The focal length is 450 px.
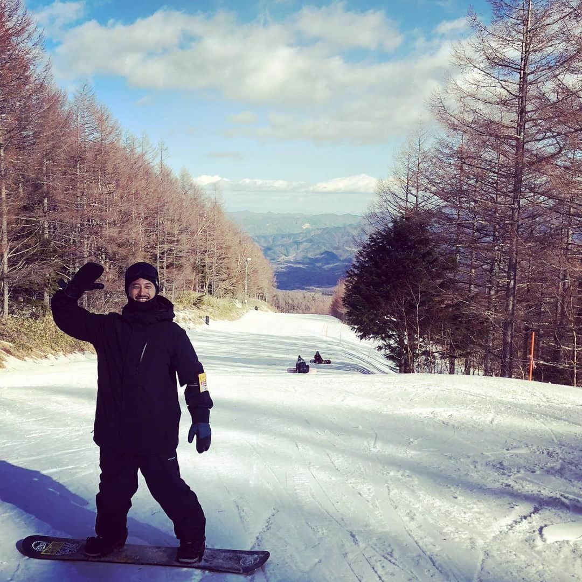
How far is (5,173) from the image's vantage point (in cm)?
1252

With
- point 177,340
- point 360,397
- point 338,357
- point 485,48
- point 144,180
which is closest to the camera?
point 177,340

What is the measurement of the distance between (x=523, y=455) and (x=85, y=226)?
1823 centimetres

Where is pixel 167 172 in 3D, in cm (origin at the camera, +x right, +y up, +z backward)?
(-1050, 1009, -3841)

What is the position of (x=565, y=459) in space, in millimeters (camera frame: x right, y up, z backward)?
(2957, -1819, -4871)

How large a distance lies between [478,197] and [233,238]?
44.5m

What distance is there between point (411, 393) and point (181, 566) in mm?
5748

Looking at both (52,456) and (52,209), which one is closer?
(52,456)

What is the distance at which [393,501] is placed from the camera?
3885 mm

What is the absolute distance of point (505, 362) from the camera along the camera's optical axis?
1269cm

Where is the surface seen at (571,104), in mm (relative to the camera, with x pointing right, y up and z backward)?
(6463, 4303, -10422)

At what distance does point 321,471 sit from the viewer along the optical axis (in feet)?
14.8

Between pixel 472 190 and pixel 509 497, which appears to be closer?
pixel 509 497

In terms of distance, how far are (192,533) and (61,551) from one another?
0.85 m

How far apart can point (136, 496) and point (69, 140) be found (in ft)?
56.9

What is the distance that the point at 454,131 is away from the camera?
12641 mm

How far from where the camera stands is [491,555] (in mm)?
3088

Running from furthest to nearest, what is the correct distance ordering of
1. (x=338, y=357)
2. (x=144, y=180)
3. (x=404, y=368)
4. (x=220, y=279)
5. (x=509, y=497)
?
(x=220, y=279), (x=144, y=180), (x=338, y=357), (x=404, y=368), (x=509, y=497)

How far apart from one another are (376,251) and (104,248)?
1194cm

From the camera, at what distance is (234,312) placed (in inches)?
1508

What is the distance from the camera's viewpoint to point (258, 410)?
6824mm

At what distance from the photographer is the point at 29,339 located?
12680 mm

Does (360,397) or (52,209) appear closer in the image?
(360,397)
